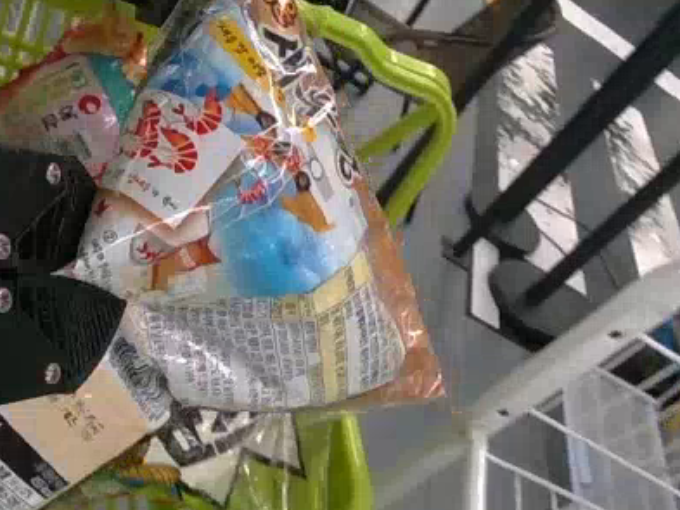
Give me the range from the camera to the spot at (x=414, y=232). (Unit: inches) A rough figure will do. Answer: It's roughly 86 in from the lens.
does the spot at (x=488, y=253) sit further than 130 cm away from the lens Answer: Yes
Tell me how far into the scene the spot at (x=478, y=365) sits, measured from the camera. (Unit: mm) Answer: Close to 1921 mm.
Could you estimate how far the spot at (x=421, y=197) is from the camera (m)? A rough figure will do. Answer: About 2.33 m from the camera.
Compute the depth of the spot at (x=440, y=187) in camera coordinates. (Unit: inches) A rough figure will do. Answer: The spot at (x=440, y=187) sits about 97 in away.
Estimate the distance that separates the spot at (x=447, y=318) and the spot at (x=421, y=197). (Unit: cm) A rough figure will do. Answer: Straight line: 52 cm.
